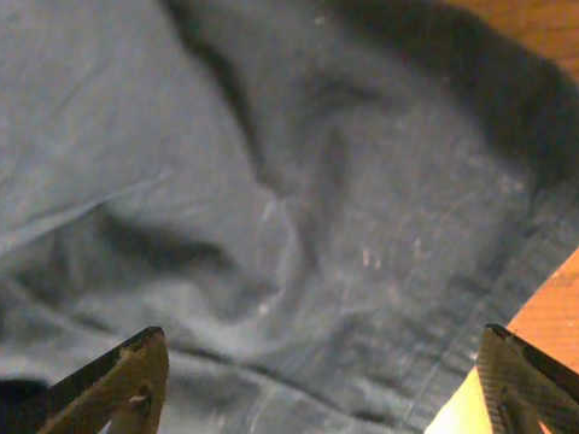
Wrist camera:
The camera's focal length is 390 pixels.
[INFO] lens-to-pixel (123, 399) distance: 0.079m.
[INFO] estimated depth of pixel (85, 64): 0.173m.
[INFO] pixel (128, 264) depth from viewpoint: 0.196m.
[INFO] pixel (285, 139) depth value: 0.161m.
[INFO] distance from pixel (285, 139) to pixel (85, 64): 0.092m.
[INFO] viewer distance to pixel (104, 40): 0.167m.
